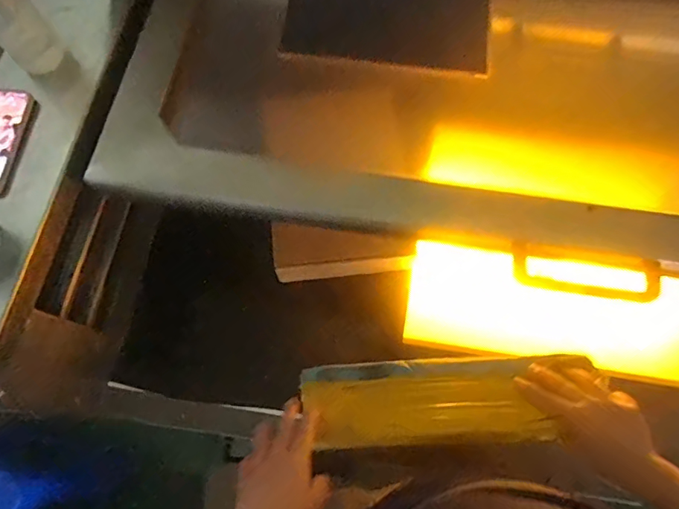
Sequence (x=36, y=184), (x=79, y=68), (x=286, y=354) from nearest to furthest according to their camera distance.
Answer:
(x=36, y=184) < (x=79, y=68) < (x=286, y=354)

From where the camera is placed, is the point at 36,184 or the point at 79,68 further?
the point at 79,68

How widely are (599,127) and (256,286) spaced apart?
902 mm

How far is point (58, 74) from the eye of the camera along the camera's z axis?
2.496ft

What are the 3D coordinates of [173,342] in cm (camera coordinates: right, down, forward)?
(-33.2, 17.7, 95.1)

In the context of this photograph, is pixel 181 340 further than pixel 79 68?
Yes

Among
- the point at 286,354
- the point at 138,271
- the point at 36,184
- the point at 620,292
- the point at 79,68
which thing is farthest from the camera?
the point at 286,354

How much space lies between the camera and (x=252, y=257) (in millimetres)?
975

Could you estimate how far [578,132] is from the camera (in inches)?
45.68

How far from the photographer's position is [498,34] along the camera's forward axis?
37.37 inches

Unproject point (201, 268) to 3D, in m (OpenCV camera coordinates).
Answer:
(-0.279, 0.028, 0.962)

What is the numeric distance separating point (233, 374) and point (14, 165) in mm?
538

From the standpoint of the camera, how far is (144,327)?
92.0 centimetres

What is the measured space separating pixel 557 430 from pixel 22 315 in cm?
69.9

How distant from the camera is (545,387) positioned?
0.598m

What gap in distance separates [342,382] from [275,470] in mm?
172

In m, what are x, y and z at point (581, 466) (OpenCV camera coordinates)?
(0.280, 0.245, 0.535)

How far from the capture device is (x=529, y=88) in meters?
1.077

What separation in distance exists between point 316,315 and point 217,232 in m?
0.264

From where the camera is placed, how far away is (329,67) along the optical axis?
0.857 meters

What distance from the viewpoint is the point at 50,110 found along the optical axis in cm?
75.6

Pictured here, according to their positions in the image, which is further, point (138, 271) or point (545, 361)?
point (138, 271)

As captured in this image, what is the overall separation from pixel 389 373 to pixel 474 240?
0.746 feet
